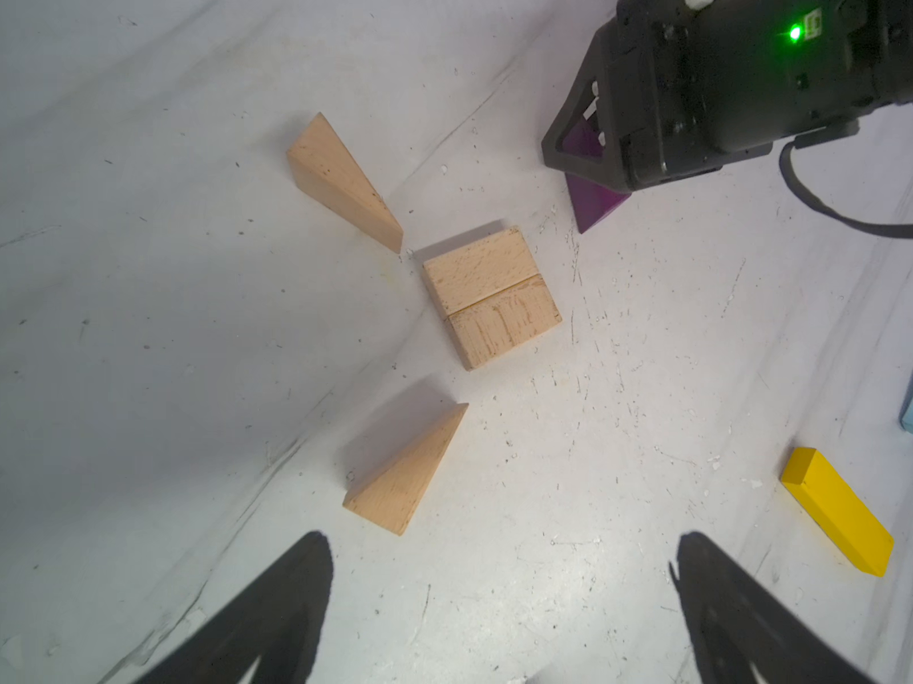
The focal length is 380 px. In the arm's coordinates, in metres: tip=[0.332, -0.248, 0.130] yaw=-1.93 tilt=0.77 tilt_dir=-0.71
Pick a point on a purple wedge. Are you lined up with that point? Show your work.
Purple wedge: pixel (596, 202)
Spot straight below the gripper: (443, 494)
Gap right in the image ~ 0.085 m
Gap up in the image ~ 0.159 m
Image right, in the arm's axes = (cos(yaw), sin(yaw)) = (cos(-1.93), sin(-1.93)) = (-0.352, -0.936)
Image up, in the arm's axes = (-sin(yaw), cos(yaw)) = (0.936, -0.352)
Move = gap right * image right + gap up * image up = 0.085 * (-0.352, -0.936) + 0.159 * (0.936, -0.352) = (0.119, -0.136) m
New position = tip + move = (0.332, -0.248) + (0.119, -0.136) = (0.451, -0.384) m
Distance to move = sqrt(0.119**2 + (-0.136)**2) = 0.181 m
Lined up (within 0.02 m)? 0.181 >= 0.02, so no
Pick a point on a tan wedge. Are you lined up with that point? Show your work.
Tan wedge: pixel (343, 180)
Spot straight below the gripper: (443, 494)
Gap right in the image ~ -0.056 m
Gap up in the image ~ 0.136 m
Image right, in the arm's axes = (cos(yaw), sin(yaw)) = (cos(-1.93), sin(-1.93)) = (-0.352, -0.936)
Image up, in the arm's axes = (-sin(yaw), cos(yaw)) = (0.936, -0.352)
Move = gap right * image right + gap up * image up = -0.056 * (-0.352, -0.936) + 0.136 * (0.936, -0.352) = (0.147, 0.005) m
New position = tip + move = (0.332, -0.248) + (0.147, 0.005) = (0.479, -0.243) m
Distance to move = sqrt(0.147**2 + 0.005**2) = 0.147 m
Lined up (within 0.02 m)? 0.147 >= 0.02, so no
